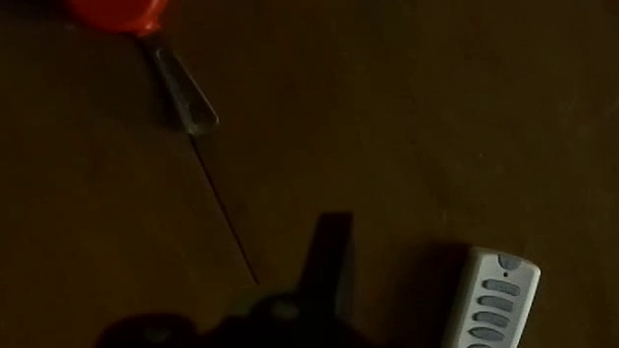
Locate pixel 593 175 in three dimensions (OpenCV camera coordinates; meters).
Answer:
(0.193, 0.001, 0.470)

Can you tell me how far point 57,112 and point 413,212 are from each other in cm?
22.4

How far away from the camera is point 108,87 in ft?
1.456

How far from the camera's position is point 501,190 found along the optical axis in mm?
469

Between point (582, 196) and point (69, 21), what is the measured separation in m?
0.340

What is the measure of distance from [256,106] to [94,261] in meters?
0.138

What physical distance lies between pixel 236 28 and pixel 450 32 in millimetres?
132

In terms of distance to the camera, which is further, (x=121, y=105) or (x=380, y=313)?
(x=380, y=313)

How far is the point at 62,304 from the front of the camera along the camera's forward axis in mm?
468

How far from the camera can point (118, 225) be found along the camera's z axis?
18.13 inches

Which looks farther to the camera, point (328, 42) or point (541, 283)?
point (541, 283)

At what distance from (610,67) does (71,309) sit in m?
0.378

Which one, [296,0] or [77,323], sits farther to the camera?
[77,323]

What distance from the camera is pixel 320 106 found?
453 mm

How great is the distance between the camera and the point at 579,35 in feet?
1.480

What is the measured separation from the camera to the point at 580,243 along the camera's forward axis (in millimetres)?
479

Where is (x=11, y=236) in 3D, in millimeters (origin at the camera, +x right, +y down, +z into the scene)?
(-176, 37, 458)

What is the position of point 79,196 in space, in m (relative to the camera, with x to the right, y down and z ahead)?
(-0.136, 0.013, 0.456)

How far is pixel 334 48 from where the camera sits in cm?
44.6

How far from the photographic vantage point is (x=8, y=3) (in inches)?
16.98

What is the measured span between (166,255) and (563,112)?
0.272m
